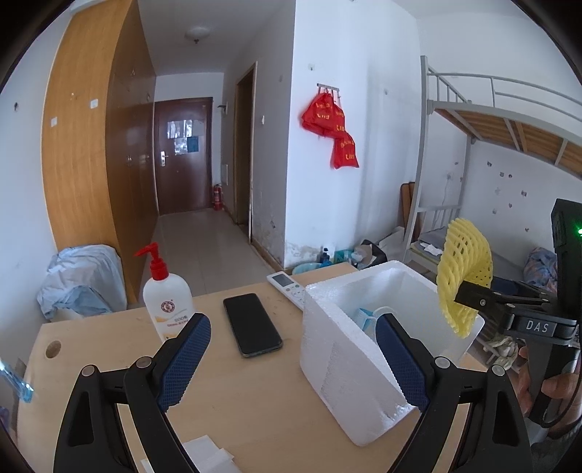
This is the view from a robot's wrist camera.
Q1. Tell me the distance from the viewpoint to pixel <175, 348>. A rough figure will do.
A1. 0.07 metres

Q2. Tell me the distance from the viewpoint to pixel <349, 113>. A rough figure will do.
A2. 1.50 metres

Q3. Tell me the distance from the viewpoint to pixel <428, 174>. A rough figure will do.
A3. 1.99 metres

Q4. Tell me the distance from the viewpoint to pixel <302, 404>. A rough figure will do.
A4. 0.27 metres

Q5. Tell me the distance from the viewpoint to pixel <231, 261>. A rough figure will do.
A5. 2.17 metres

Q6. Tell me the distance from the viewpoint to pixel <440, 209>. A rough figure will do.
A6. 1.56 metres

